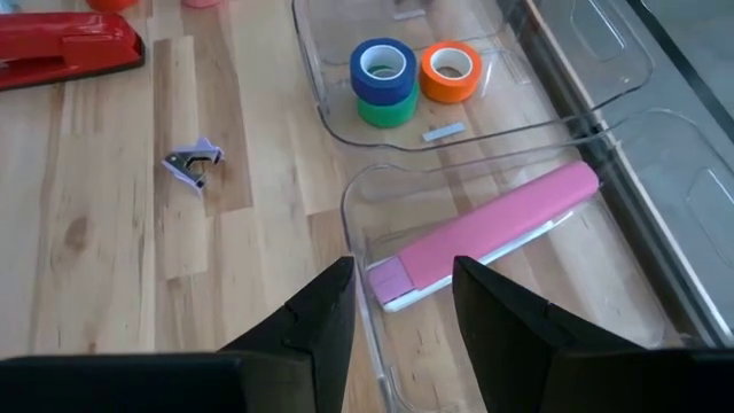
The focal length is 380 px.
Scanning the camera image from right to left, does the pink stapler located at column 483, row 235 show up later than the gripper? no
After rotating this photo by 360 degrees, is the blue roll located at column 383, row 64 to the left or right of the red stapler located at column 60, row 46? right
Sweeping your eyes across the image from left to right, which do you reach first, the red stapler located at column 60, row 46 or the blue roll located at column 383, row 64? the red stapler
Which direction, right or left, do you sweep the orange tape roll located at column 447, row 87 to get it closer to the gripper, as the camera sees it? left
